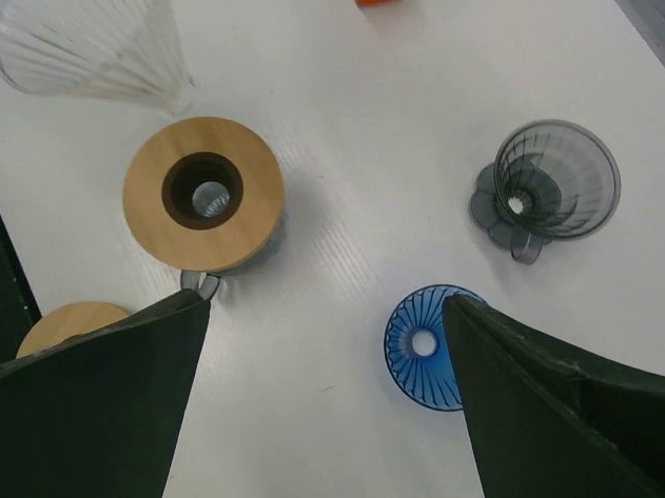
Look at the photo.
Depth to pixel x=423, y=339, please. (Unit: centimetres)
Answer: 39.0
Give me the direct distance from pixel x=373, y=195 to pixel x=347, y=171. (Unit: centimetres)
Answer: 3.7
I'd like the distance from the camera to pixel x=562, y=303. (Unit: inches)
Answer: 15.8
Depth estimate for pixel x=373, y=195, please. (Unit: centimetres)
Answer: 41.8
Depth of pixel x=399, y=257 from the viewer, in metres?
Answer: 0.407
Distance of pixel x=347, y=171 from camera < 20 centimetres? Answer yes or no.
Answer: No.
